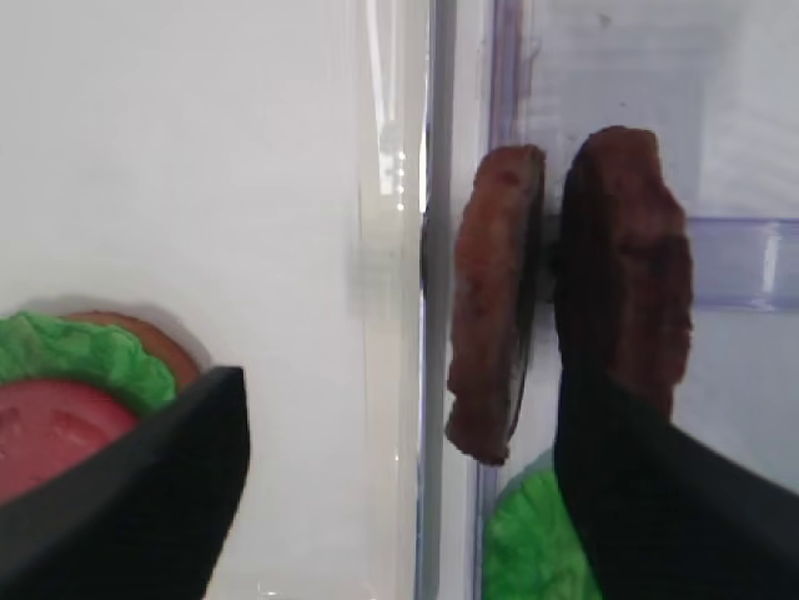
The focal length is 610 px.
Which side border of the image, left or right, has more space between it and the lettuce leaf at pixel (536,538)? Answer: left
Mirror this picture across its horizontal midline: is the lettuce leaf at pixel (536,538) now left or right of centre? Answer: right
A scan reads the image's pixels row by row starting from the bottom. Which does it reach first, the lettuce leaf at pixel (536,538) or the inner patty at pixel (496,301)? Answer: the lettuce leaf
